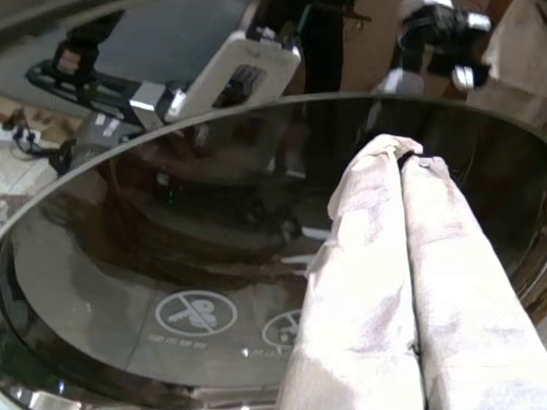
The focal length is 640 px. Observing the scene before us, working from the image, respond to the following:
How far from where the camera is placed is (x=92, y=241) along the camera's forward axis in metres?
0.354

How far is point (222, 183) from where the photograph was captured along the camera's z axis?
32.5 cm

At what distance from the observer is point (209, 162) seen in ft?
1.014

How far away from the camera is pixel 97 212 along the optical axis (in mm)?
335

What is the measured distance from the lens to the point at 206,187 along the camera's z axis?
0.326 metres
